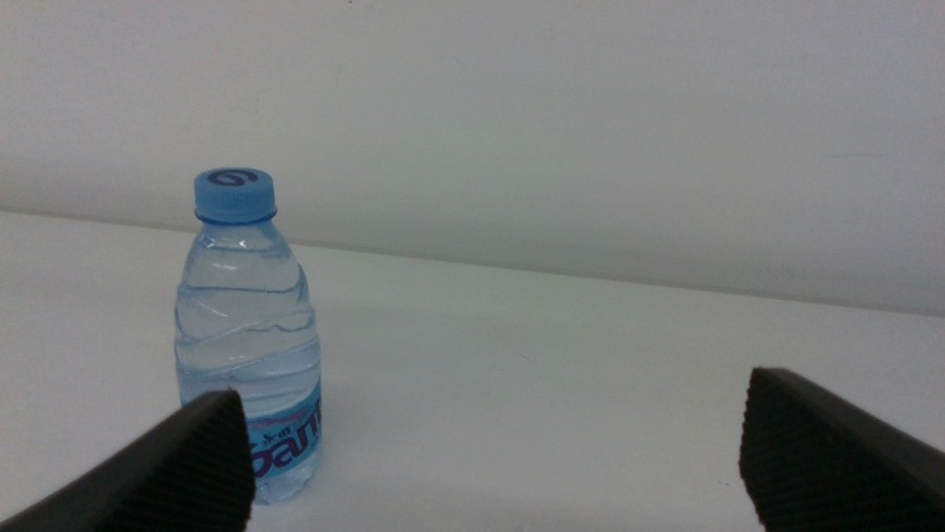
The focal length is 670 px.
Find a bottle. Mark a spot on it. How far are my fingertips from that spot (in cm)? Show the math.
Where the fingertips would meet: at (503, 450), depth ~ 11.9 cm
Bottle: at (247, 349), depth ~ 29.3 cm
Forward = object depth - fingertip depth = 29.3 - 11.9 = 17.4 cm
Right of the fingertips ~ -10.1 cm
Down from the fingertips ~ 0.3 cm
Straight-line distance = sqrt(forward**2 + right**2 + down**2) = sqrt(17.4**2 + (-10.1)**2 + 0.3**2) = 20.1 cm
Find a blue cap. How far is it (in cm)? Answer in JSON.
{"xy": [234, 194], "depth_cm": 27.0}
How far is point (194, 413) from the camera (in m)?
0.109
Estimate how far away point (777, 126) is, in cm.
57.4
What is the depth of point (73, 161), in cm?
63.8
